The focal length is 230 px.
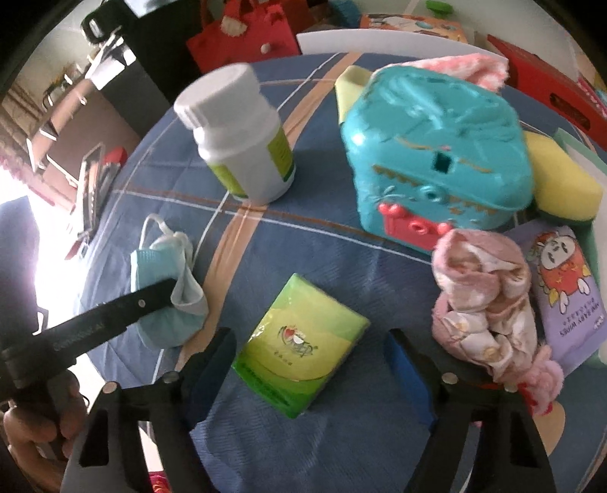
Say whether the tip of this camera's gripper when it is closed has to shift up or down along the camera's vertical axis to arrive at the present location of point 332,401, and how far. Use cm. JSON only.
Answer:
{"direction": "down", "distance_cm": 3.7}

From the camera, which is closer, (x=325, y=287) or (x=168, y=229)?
(x=325, y=287)

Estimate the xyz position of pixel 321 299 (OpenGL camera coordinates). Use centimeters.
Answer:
(0.7, -1.6, -11.2)

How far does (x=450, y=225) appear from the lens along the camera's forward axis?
86mm

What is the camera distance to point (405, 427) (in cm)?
9.7

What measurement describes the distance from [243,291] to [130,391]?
100 millimetres

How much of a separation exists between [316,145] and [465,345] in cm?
18.5

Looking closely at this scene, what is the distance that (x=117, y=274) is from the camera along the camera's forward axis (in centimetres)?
19.3

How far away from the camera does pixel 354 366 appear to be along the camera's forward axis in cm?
11.7

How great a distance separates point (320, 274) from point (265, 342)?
53mm

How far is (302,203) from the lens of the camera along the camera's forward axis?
165 mm

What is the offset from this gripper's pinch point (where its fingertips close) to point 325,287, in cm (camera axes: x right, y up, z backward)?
(0.9, 2.5, -0.9)

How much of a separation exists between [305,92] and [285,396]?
0.975 ft

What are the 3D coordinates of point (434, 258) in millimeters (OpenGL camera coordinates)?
(50, 4, -83)

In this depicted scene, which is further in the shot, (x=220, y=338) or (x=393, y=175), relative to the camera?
(x=220, y=338)

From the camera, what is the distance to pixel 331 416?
0.358ft

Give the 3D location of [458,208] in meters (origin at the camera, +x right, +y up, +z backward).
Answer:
(0.056, 0.022, -0.071)

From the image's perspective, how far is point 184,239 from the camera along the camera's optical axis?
0.570 feet

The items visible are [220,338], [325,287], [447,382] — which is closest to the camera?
[447,382]

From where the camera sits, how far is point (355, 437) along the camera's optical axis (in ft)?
0.333

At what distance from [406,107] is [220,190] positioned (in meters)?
0.172

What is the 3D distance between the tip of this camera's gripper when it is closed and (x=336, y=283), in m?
0.032

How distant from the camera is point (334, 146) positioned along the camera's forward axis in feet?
0.586

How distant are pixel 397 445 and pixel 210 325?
0.141 metres

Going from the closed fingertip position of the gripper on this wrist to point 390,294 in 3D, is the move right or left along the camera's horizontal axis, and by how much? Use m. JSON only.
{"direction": "right", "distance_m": 0.046}

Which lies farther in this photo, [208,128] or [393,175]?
[208,128]

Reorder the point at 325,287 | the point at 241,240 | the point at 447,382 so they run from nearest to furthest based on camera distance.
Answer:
the point at 447,382 → the point at 325,287 → the point at 241,240
